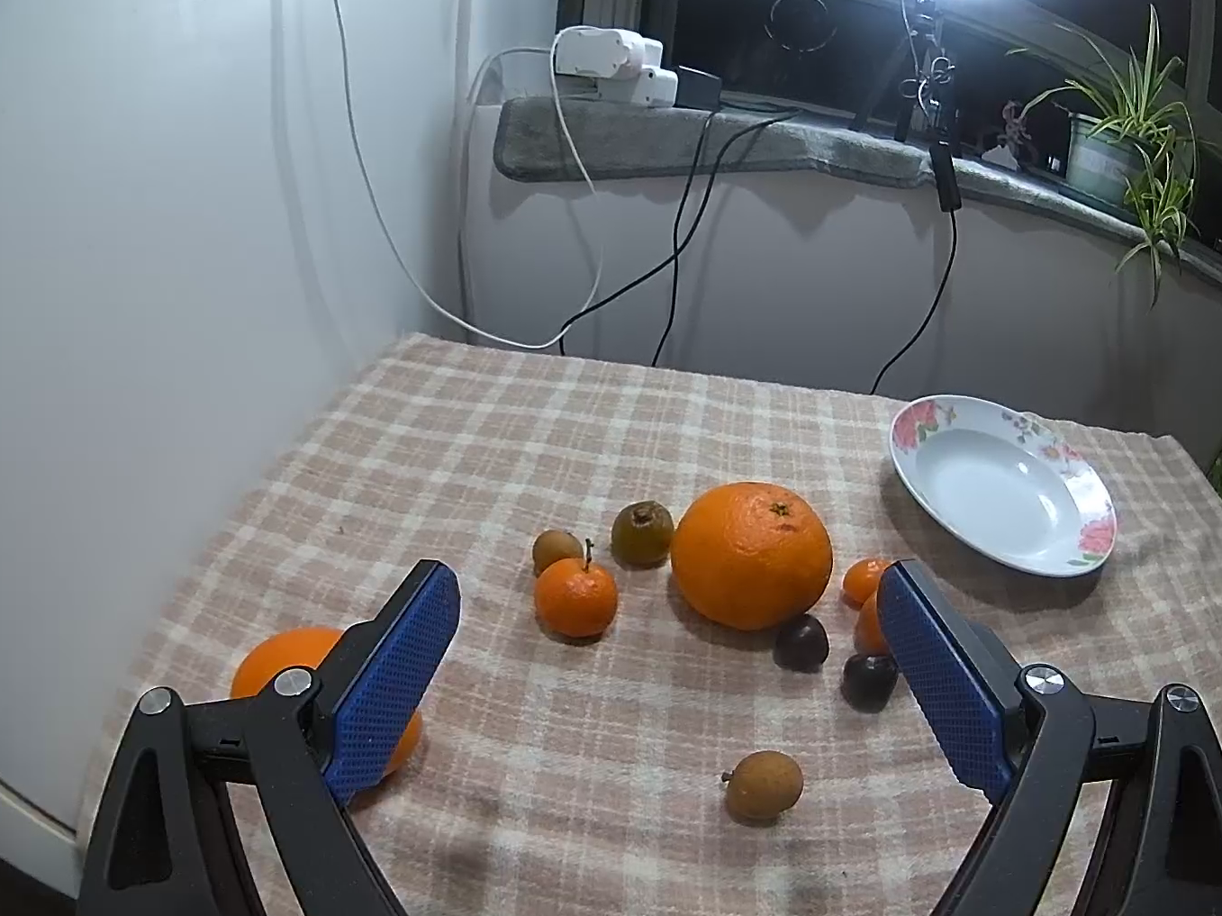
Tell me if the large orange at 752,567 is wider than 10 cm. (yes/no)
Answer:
no
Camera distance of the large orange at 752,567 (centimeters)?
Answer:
22.2 cm from the camera.
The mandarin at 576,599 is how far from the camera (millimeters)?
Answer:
The mandarin at 576,599 sits about 226 mm away.
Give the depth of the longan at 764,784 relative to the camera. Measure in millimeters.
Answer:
Depth: 160 mm.
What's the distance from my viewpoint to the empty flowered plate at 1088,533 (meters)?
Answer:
The empty flowered plate at 1088,533 sits about 0.281 m away.
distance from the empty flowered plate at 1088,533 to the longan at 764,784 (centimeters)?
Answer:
Straight line: 27.5 cm.
